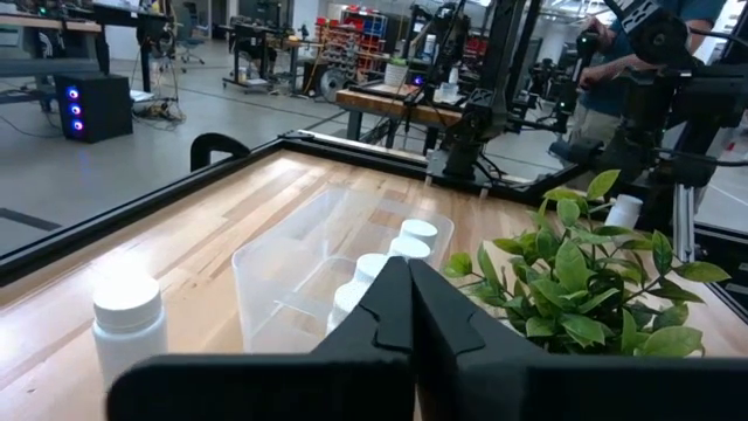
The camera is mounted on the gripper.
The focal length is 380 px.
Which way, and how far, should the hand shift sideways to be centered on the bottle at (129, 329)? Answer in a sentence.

It's 6.3 in left.

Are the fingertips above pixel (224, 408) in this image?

Yes.

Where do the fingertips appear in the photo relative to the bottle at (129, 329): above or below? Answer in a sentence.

The fingertips appear above the bottle at (129, 329) in the photo.

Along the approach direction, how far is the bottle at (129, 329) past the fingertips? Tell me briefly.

Roughly 3.6 in ahead of the tips.

